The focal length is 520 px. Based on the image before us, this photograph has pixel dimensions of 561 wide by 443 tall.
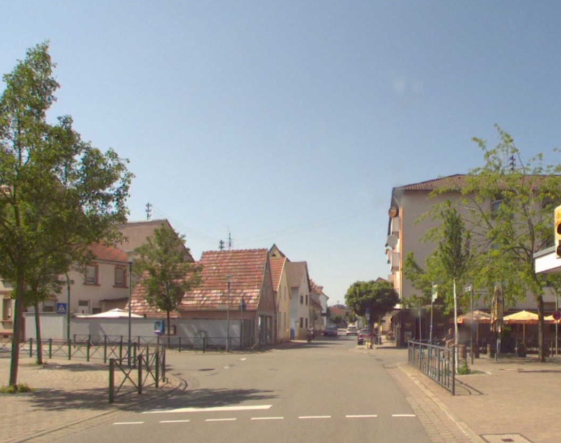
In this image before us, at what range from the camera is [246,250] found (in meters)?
42.9

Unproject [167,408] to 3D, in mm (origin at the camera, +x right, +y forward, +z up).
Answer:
(-2165, 10071, -3591)

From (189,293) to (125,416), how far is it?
32.5 meters

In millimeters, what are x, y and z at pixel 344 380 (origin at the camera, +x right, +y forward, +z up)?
(1786, 13923, -4369)

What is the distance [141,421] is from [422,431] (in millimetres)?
4643

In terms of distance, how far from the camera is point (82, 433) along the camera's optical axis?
25.4 ft

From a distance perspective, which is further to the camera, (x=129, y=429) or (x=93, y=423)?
(x=93, y=423)

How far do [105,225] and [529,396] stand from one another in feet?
33.0

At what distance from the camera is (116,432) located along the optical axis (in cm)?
766

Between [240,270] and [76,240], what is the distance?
1075 inches

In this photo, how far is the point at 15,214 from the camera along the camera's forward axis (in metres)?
14.6

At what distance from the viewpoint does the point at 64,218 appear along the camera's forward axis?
1161 cm

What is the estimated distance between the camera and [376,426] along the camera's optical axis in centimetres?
689

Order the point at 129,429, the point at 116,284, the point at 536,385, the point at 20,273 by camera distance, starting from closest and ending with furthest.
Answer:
the point at 129,429, the point at 536,385, the point at 20,273, the point at 116,284

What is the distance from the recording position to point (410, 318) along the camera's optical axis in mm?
38677

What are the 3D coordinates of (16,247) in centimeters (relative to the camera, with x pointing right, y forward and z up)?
(-590, 1303, -71)

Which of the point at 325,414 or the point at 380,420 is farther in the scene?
the point at 325,414

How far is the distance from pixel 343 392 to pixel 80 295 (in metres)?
40.3

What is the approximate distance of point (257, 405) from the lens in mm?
9562

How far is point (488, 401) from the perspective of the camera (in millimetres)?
8694

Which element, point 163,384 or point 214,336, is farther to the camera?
point 214,336

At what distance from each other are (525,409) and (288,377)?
8938mm

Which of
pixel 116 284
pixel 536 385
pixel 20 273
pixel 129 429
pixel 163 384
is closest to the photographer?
pixel 129 429
